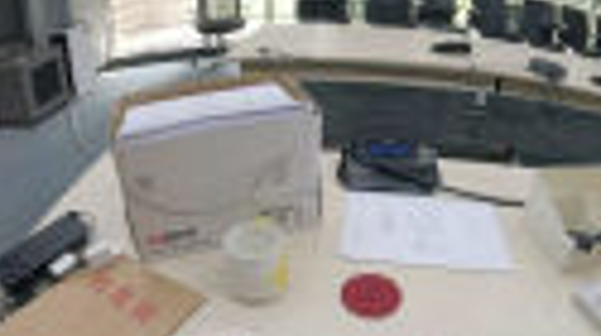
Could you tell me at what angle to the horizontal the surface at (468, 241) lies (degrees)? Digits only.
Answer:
2
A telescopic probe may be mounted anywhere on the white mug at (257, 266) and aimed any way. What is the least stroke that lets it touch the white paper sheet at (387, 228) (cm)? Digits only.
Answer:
11.9
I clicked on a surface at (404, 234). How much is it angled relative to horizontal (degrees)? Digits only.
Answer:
0
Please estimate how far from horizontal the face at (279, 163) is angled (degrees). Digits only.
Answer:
88
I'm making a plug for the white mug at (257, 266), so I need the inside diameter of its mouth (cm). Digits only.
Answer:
7.2
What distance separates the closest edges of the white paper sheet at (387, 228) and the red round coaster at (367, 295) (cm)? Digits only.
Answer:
4.5
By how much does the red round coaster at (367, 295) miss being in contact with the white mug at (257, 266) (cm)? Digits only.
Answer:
8.4
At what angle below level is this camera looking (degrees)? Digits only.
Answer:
29
